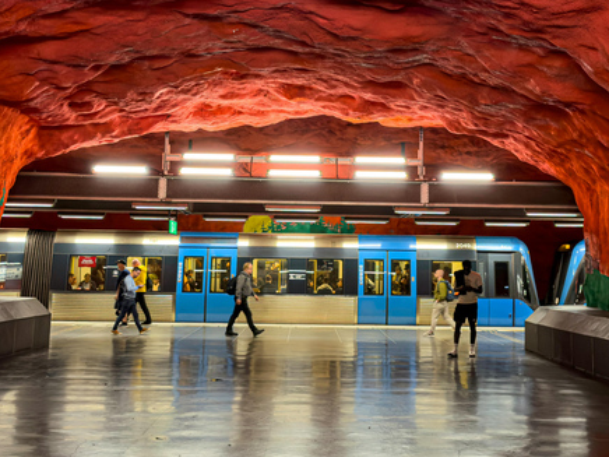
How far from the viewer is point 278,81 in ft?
36.0

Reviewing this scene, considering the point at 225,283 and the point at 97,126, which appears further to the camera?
the point at 225,283

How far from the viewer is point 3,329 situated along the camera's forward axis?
10495 mm

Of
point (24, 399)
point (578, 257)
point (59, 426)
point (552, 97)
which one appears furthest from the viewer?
point (578, 257)

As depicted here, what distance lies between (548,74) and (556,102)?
110 centimetres

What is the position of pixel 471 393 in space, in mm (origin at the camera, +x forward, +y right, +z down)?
(8091, 1928, 1924)

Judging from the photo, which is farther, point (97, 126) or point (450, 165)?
point (450, 165)

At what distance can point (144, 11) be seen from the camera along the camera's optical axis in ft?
25.3

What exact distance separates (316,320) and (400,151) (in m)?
5.70

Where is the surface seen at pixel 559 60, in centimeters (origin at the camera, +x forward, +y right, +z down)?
(853, 305, -202)

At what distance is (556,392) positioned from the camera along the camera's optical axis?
8446 millimetres

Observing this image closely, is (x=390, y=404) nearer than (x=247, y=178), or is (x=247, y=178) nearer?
(x=390, y=404)

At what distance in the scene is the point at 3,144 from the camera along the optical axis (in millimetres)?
10837

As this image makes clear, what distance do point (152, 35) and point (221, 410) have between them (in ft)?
15.2

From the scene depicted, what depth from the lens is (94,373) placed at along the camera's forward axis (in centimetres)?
876

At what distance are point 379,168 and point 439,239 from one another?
16.2ft

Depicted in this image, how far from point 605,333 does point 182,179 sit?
9.47 meters

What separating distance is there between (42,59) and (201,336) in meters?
8.06

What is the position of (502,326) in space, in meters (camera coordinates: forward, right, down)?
(20.52, 5.76, 2.88)

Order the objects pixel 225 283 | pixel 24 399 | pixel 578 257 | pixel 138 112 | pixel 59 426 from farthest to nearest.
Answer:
pixel 578 257
pixel 225 283
pixel 138 112
pixel 24 399
pixel 59 426

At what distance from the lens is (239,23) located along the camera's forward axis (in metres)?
8.37

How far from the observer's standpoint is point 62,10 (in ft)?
24.5

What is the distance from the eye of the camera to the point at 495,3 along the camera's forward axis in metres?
7.09
